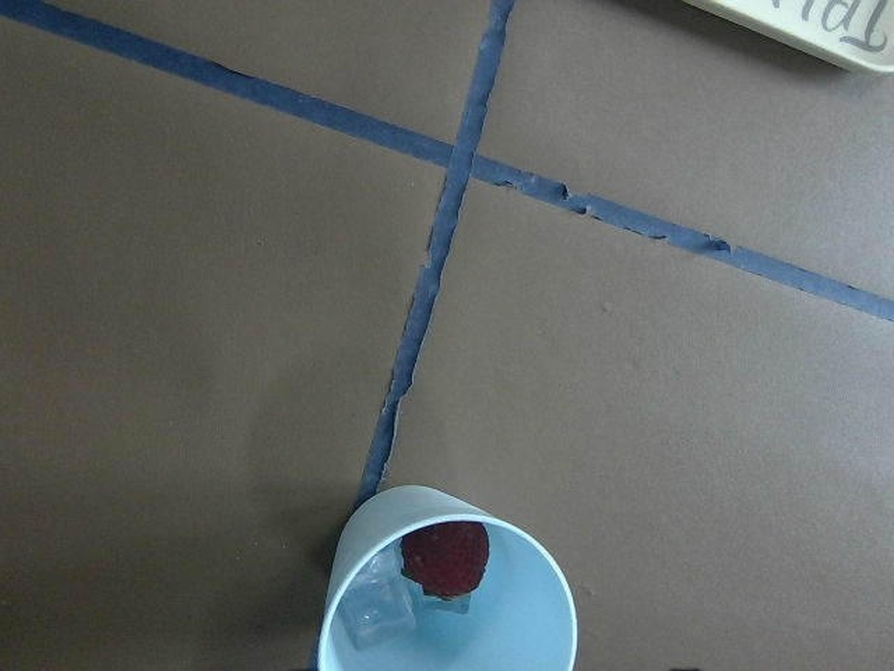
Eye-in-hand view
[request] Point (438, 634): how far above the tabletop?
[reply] Measured up from the tabletop, point (438, 634) is at 1.8 cm.
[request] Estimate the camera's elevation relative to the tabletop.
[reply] The lens's height over the tabletop is 26.5 cm.
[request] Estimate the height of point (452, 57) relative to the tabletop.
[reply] Point (452, 57) is 0.0 cm above the tabletop.
